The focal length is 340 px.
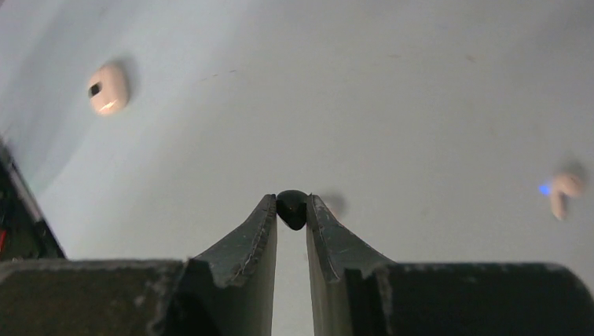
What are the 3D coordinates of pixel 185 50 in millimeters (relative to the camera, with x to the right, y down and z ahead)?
(-119, -126, 358)

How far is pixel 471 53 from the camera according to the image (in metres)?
0.26

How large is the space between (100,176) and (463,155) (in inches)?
15.07

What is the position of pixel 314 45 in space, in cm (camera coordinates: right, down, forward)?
(1.6, -11.2, 30.8)

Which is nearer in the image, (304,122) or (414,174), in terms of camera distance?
(414,174)

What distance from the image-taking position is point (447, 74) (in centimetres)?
26.9

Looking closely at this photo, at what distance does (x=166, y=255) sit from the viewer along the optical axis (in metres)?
0.35

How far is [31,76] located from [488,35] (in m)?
0.54

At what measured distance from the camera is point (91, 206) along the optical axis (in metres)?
0.39

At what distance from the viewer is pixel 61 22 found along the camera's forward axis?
42.7 cm

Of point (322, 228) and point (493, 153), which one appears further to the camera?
point (493, 153)

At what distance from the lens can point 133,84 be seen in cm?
38.0

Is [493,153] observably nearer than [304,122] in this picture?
Yes

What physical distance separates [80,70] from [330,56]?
318 mm

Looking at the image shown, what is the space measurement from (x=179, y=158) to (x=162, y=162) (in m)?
0.02

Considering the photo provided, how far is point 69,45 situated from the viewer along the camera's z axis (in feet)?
1.38

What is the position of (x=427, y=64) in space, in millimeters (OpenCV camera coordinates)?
(106, -84, 274)

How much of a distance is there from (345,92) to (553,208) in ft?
0.58

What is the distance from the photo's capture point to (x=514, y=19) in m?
0.26

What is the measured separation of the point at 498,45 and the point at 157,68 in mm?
330

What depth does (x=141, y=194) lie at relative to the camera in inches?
14.48

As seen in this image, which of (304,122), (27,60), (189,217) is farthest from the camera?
(27,60)

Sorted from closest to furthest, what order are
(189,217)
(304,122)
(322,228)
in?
(322,228), (304,122), (189,217)
